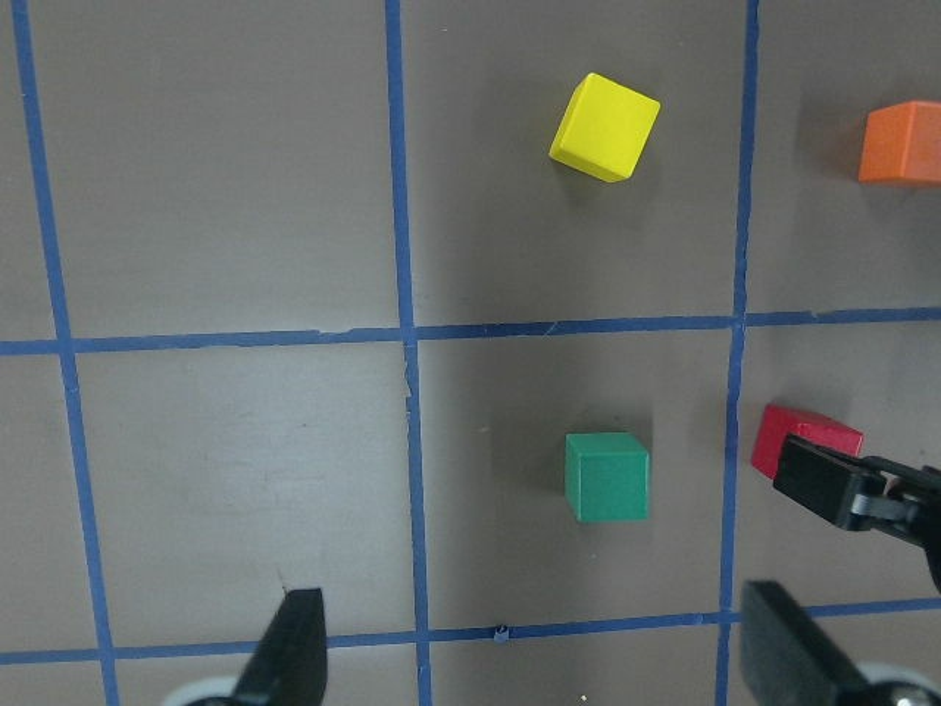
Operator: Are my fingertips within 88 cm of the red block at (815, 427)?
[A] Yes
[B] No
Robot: [A] Yes
